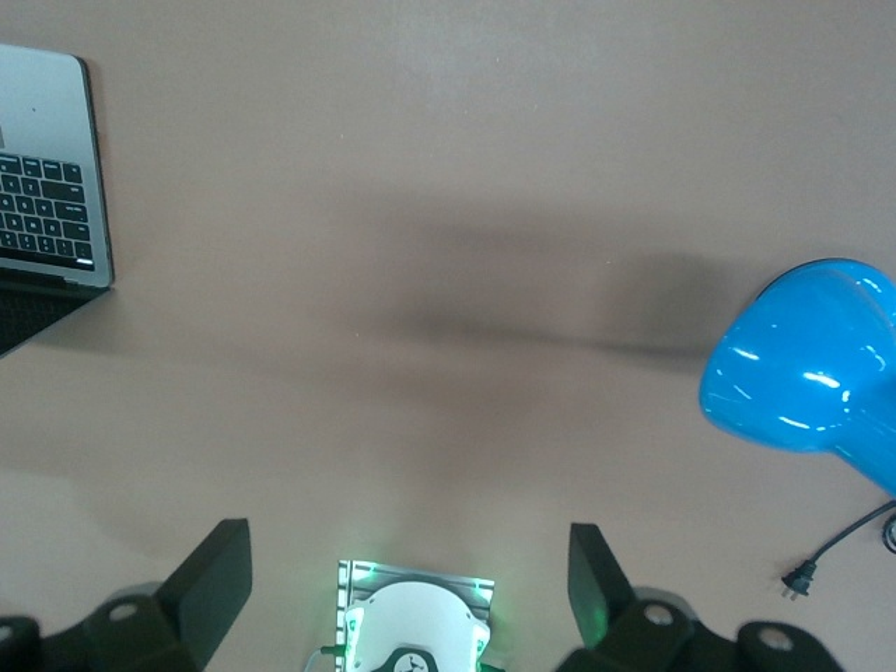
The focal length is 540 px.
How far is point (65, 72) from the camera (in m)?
0.46
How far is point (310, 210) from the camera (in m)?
0.51
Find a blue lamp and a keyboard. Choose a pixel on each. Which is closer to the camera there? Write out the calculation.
Blue lamp: pixel (801, 371), depth: about 28.2 cm
Keyboard: pixel (45, 227), depth: about 52.2 cm
Comparison: 28.2 < 52.2
Closer to the camera: blue lamp
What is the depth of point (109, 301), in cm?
55.8
